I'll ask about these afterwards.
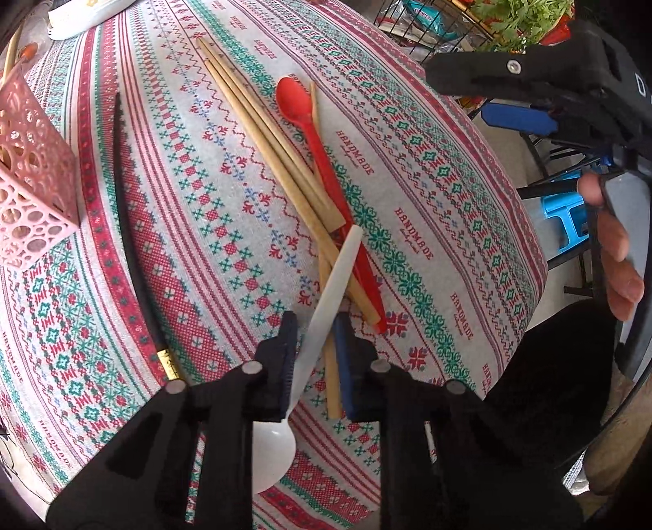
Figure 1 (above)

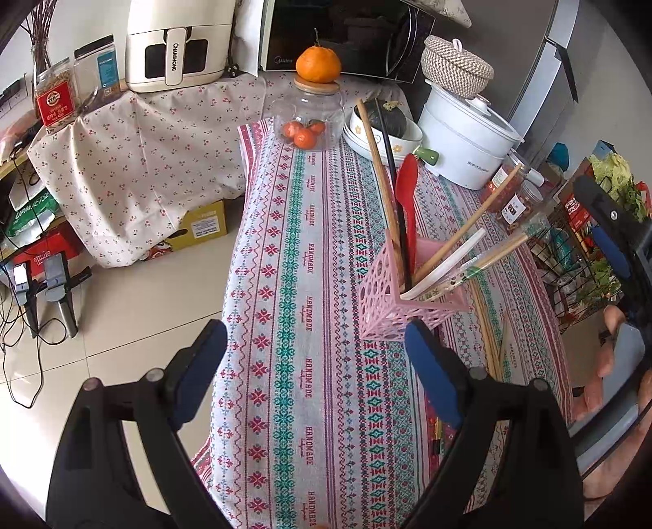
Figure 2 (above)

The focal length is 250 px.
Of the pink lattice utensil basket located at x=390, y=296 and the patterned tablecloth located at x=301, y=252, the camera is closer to the pink lattice utensil basket.
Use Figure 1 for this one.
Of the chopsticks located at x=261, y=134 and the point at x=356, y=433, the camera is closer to the point at x=356, y=433.
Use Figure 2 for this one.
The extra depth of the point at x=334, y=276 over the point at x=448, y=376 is 23.0 cm.
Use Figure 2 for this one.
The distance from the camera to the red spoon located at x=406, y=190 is 18.9 cm.
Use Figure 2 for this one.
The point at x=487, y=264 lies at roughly 17.5 cm from the camera.
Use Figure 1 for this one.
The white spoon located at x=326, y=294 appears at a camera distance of 12.2 cm.
